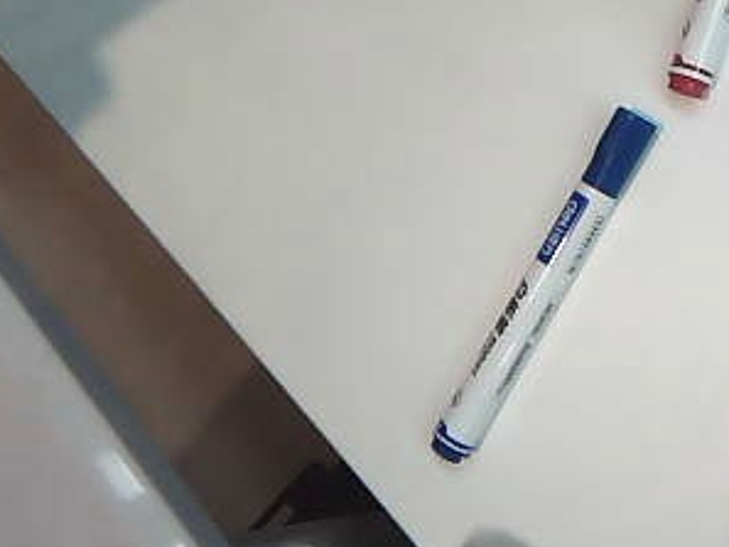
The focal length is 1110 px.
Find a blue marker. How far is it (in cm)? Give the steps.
Location: (627, 136)
Edge pixels: (447, 457), (642, 113)
Size in pixels = sqrt((642 - 447)^2 + (457 - 113)^2) = 395 px
Actual size ≈ 14.4 cm
Distance from the camera = focal length * actual size / size in pixels = 1110 * 14.4 / 395 = 40.5 cm
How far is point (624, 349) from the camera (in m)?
0.402
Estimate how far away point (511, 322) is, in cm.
40.7
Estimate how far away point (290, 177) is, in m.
0.460
